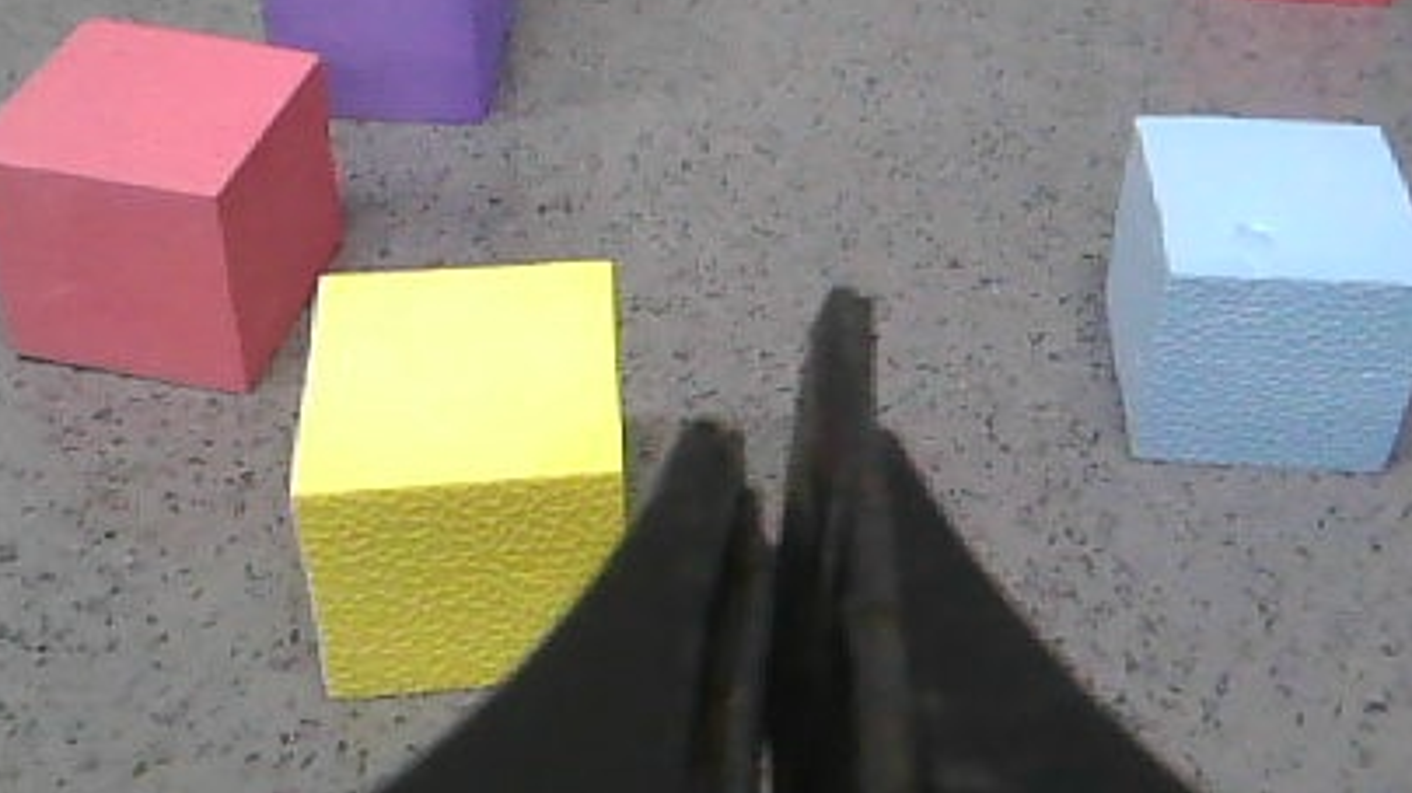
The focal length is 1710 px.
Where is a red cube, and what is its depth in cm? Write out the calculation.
Pixel: (155, 183)
Opposite edges: (122, 369), (179, 31)
Span in the image = √((179 − 122)² + (369 − 31)²) = 343 px
Real span ≈ 8.2 cm
Distance from the camera = focal length × real span ÷ span in the image = 1710 × 8.2 ÷ 343 = 40.9 cm
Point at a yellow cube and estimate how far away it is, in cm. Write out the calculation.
Pixel: (459, 462)
Opposite edges: (448, 272), (468, 687)
Span in the image = √((468 − 448)² + (687 − 272)²) = 415 px
Real span ≈ 8.3 cm
Distance from the camera = focal length × real span ÷ span in the image = 1710 × 8.3 ÷ 415 = 34.2 cm
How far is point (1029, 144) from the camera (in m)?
0.510
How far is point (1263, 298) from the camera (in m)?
0.374
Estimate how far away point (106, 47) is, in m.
0.418
